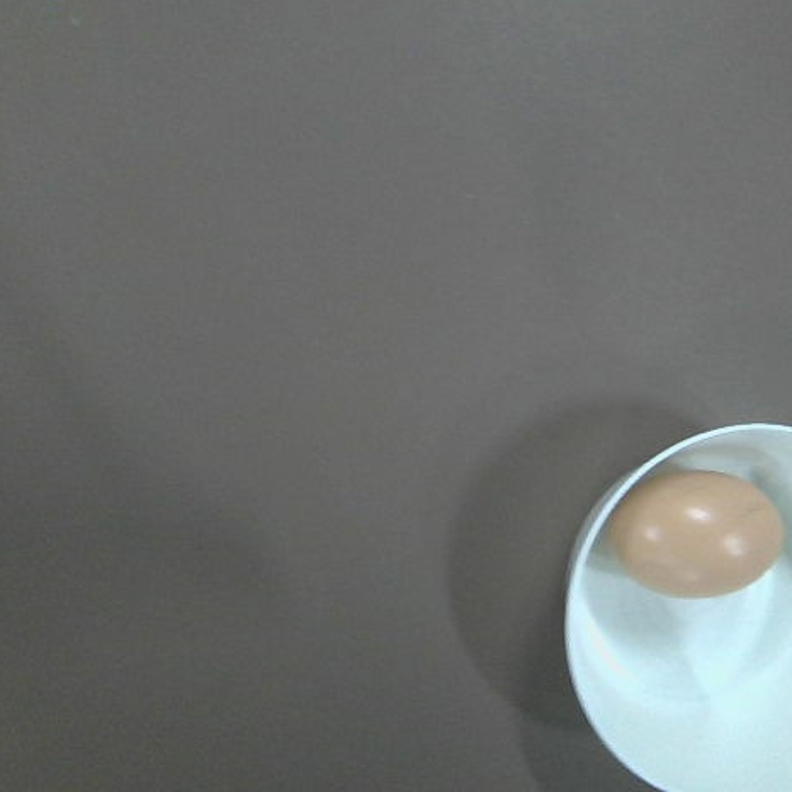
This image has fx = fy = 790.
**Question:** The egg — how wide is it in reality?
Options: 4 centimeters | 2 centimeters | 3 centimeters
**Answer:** 4 centimeters

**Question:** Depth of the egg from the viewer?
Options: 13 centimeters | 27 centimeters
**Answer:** 27 centimeters

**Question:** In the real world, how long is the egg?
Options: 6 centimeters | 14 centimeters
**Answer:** 6 centimeters

